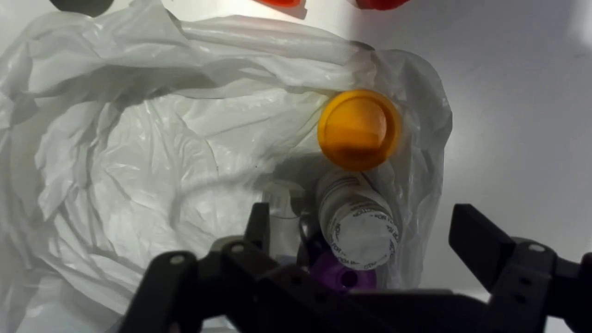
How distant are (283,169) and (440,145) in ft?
0.379

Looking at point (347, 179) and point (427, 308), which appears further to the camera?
point (347, 179)

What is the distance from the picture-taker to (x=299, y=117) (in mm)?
252

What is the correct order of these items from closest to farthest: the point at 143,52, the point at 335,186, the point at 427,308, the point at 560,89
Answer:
the point at 427,308
the point at 143,52
the point at 335,186
the point at 560,89

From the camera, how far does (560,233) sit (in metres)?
0.295

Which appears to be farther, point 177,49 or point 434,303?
point 177,49

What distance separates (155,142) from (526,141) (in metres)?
0.291

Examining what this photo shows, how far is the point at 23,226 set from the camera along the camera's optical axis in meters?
0.250

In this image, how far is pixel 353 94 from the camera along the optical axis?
203 mm

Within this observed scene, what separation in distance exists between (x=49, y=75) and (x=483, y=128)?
0.295 m

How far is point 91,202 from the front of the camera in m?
0.265

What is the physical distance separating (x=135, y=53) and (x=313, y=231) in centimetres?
17.5

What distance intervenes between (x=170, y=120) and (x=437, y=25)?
20.8cm

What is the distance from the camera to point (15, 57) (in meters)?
0.189

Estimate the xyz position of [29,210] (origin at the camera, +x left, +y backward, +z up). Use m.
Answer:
(0.198, -0.251, -0.031)

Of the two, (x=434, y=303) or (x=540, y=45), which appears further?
(x=540, y=45)

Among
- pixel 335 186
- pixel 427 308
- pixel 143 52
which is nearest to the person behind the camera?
pixel 427 308

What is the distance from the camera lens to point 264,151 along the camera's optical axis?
0.265 meters

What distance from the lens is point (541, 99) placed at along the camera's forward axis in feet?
0.857

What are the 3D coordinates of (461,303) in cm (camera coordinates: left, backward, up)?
(-4.5, -9.2, -3.7)

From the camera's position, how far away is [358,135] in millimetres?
211

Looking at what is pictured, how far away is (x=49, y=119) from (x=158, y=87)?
0.075m

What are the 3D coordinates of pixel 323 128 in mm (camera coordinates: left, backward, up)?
(-16, -209, 25)
